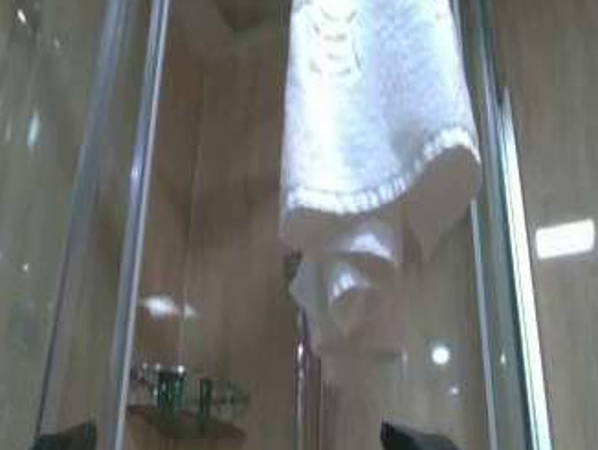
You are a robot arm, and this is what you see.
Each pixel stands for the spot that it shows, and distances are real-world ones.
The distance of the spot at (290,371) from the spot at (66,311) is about 2.7 feet.
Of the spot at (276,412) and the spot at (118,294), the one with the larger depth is the spot at (276,412).
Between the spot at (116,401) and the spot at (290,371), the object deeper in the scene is the spot at (290,371).
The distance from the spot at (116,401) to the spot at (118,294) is 0.3 feet.
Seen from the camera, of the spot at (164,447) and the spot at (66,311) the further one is the spot at (164,447).
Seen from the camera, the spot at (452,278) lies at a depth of 4.4 feet.
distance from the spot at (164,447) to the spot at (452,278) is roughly 2.5 feet
